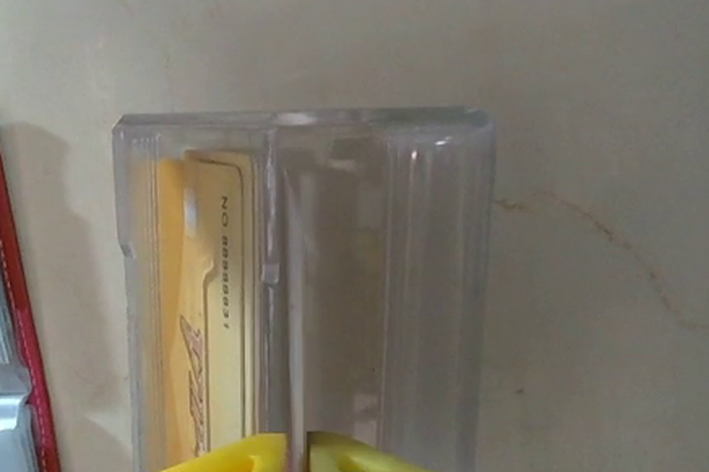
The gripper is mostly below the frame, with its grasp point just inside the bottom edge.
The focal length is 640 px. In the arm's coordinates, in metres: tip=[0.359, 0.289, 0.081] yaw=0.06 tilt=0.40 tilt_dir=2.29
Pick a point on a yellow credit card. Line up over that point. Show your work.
Yellow credit card: at (201, 318)
Going straight down, the gripper lands at: (352, 353)
Offset right in the image ≈ -0.033 m
Offset up in the image ≈ 0.008 m
Image right, in the arm's axes = (cos(yaw), sin(yaw)) = (cos(0.06), sin(0.06)) = (0.998, 0.060)
Image up, in the arm's axes = (-sin(yaw), cos(yaw)) = (-0.060, 0.998)
Move = offset right * image right + offset up * image up = -0.033 * (0.998, 0.060) + 0.008 * (-0.060, 0.998) = (-0.033, 0.006) m
New position = tip + move = (0.359, 0.289) + (-0.033, 0.006) = (0.326, 0.295) m
Distance to move = sqrt((-0.033)^2 + 0.006^2) = 0.034 m
Lined up before the move (within 0.02 m)? 0.034 >= 0.02, so no
